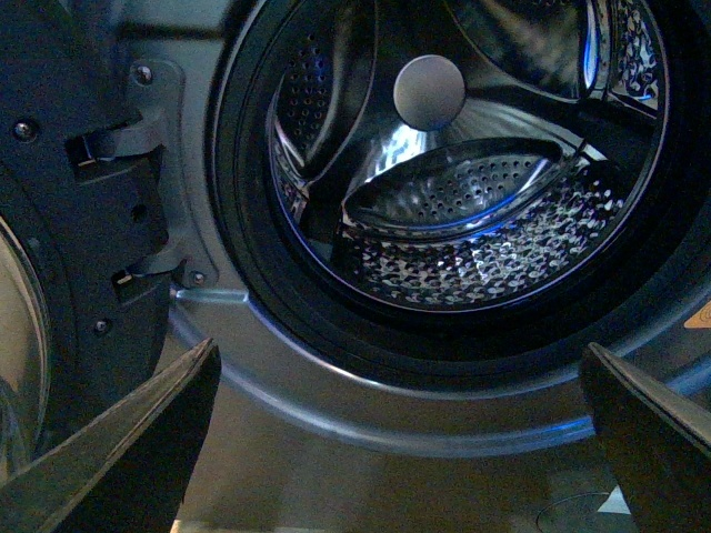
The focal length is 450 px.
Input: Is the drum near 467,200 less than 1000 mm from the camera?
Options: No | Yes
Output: Yes
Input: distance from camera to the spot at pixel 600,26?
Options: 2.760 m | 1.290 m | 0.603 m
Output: 0.603 m
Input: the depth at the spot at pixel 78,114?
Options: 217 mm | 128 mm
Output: 217 mm
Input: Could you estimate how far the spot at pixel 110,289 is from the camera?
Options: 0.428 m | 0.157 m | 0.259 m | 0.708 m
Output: 0.259 m
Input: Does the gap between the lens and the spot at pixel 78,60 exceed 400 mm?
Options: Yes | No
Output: No
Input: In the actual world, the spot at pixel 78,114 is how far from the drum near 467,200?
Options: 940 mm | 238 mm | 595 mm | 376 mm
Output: 595 mm
